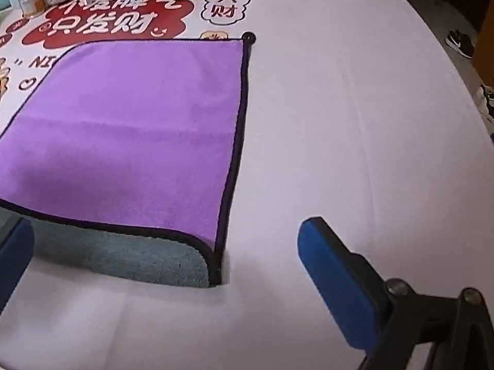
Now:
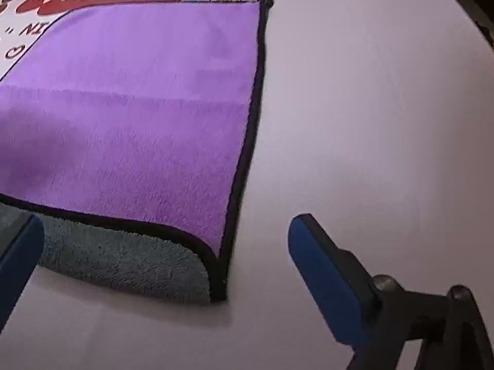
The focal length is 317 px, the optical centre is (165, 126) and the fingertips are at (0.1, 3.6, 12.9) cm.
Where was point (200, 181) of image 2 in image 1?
[198, 196]
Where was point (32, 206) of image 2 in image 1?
[63, 220]
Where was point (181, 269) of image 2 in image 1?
[187, 262]
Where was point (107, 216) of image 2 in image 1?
[127, 225]
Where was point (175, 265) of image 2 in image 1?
[182, 259]
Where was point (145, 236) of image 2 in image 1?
[158, 238]
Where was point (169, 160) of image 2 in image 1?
[173, 180]
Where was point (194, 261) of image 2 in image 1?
[196, 255]
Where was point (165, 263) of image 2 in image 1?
[174, 258]
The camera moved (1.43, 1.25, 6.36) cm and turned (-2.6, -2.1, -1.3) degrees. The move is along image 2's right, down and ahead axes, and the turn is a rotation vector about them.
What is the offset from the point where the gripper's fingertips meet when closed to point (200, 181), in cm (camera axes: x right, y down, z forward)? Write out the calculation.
Same point in image 1: (198, 196)
Lens distortion: small
Corrected for the turn = (198, 196) rotated by (2.6, 2.1, 1.3) degrees = (208, 182)
Disparity in x = 208 - 200 = 8 px, too small to triangulate
Depth ≈ 21.7 cm
Right of the camera = (x - centre x) × depth / focal length = (200 - 165) × 21.7 / 317 = 2.4 cm
Down from the camera = (y - centre y) × depth / focal length = (181 - 126) × 21.7 / 317 = 3.8 cm
Offset = (right, down, depth) - fingertips = (2.4, 3.8, 21.7) - (0.1, 3.6, 12.9) = (2.3, 0.2, 8.8) cm
Would closing now pinch that exact spot? no
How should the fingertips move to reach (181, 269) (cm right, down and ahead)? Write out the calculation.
Same point in image 1: (187, 262)
Lens distortion: too large to triangulate
Depth ≈ 16.4 cm
Right of the camera ≈ 0.9 cm
Down from the camera ≈ 8.0 cm
Offset = (right, down, depth) - fingertips = (0.9, 8.0, 16.4) - (0.1, 3.6, 12.9) = (0.8, 4.4, 3.5) cm
Would closing now pinch that exact spot? no
